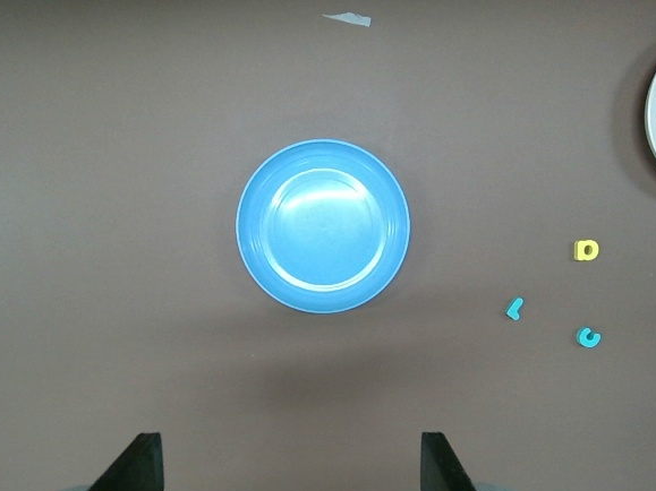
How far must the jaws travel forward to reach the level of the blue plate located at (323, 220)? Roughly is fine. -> The blue plate located at (323, 220): 0.36 metres.
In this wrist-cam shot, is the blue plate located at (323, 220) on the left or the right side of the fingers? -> Right, that's it.
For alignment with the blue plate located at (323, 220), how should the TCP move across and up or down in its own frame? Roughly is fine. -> Move the gripper 0.01 metres right and 0.10 metres up.
